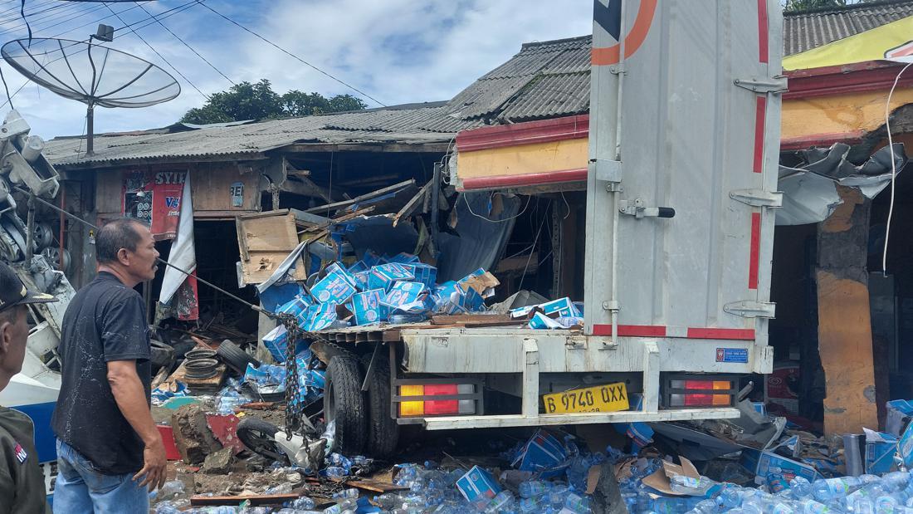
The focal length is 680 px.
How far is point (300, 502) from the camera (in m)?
4.457
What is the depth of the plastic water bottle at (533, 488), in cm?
456.6
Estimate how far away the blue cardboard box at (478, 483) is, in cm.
447.7
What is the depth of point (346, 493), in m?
4.670
